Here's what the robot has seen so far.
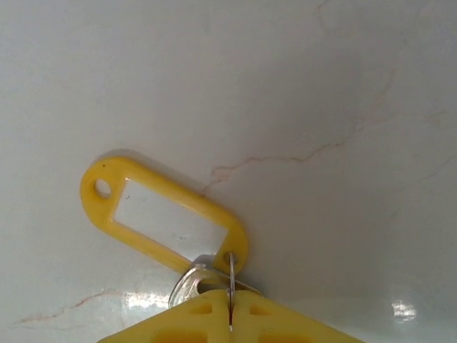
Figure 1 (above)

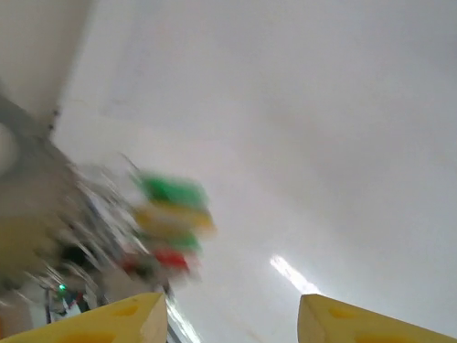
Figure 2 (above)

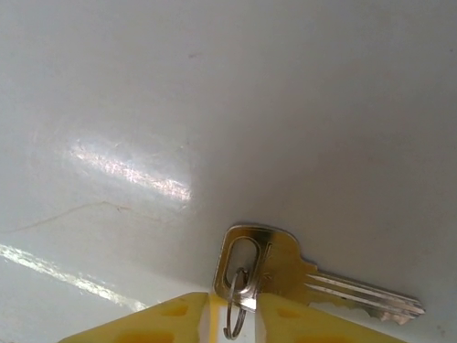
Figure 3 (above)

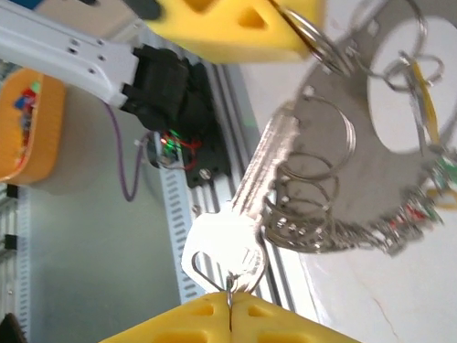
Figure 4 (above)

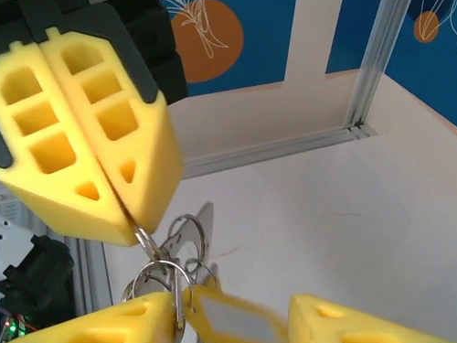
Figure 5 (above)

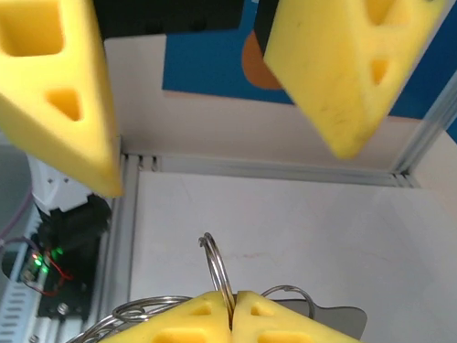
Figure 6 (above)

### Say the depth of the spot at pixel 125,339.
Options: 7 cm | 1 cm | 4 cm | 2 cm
7 cm

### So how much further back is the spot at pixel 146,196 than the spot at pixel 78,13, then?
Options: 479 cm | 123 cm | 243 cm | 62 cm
62 cm

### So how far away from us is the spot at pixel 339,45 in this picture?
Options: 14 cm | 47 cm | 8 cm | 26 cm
8 cm

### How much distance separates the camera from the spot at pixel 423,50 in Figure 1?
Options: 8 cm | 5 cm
8 cm

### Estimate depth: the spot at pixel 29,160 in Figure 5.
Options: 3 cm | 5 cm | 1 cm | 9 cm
9 cm

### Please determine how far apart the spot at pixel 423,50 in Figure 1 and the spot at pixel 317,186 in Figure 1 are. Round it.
4 cm

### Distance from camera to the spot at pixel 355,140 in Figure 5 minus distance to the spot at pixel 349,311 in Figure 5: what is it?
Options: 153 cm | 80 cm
80 cm

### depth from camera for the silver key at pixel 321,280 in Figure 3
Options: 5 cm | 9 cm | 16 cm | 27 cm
9 cm

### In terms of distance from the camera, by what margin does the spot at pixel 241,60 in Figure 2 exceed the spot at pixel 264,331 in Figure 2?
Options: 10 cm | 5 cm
5 cm

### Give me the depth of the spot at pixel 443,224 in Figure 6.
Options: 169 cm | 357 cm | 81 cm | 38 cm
81 cm

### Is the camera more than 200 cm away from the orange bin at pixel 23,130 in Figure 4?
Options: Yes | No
No

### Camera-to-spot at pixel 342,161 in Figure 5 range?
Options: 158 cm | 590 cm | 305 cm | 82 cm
82 cm

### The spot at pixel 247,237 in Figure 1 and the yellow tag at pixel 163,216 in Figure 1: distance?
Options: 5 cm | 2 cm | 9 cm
2 cm

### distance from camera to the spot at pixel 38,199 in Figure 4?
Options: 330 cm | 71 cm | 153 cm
71 cm

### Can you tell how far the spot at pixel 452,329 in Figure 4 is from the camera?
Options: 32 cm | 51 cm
32 cm

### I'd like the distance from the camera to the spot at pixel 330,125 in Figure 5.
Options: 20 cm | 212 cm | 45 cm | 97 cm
97 cm

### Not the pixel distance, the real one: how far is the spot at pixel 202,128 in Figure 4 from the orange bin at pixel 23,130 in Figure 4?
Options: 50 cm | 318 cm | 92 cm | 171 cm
50 cm

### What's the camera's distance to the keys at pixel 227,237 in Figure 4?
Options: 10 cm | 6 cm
10 cm

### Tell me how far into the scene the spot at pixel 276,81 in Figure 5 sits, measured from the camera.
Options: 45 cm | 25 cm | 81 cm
81 cm

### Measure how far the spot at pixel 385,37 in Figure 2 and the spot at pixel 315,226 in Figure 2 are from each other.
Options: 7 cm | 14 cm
14 cm

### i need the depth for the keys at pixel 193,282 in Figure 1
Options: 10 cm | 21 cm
10 cm

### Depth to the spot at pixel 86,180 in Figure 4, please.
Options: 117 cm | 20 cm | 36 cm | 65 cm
65 cm

